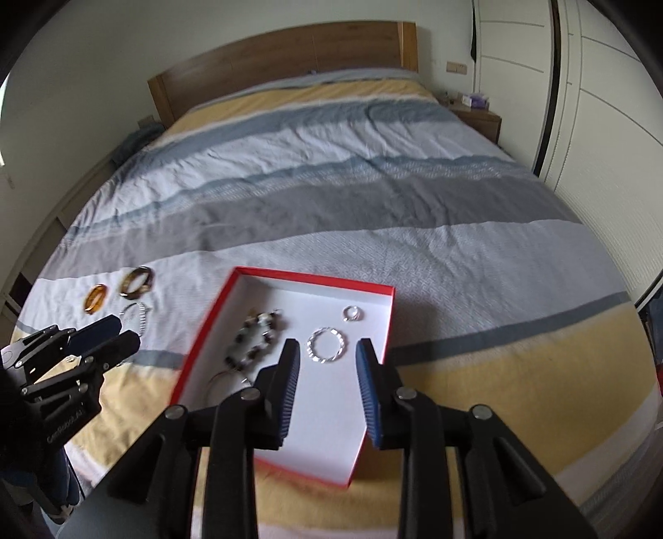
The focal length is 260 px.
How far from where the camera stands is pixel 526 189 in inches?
16.08

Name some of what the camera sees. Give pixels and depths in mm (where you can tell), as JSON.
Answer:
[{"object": "beaded bracelet", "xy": [255, 338]}, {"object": "small ring", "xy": [352, 313]}, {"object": "brown bangle", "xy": [136, 283]}, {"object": "amber bangle", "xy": [95, 299]}, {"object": "wooden headboard", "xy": [282, 62], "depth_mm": 1154}, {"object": "nightstand", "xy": [477, 116], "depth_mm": 1146}]

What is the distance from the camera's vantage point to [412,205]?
400mm

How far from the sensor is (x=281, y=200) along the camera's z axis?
46.0cm

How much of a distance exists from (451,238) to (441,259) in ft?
0.162

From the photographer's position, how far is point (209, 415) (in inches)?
2.72

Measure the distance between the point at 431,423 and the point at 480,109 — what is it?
1890mm

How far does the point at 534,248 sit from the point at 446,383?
0.903 ft

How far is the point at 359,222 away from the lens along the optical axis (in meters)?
0.386

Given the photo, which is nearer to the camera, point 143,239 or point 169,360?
point 169,360

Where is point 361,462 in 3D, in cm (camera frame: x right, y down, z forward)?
(3.1, 16.9, 19.1)

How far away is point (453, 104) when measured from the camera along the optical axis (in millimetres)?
1221

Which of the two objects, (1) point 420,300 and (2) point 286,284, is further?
(2) point 286,284

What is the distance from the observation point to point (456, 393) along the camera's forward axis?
21.6 centimetres

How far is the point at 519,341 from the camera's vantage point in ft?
0.760

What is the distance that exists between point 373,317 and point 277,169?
1.432 feet

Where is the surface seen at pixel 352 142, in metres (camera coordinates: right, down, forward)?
(0.064, -0.365, 0.609)

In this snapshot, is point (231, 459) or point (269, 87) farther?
point (269, 87)
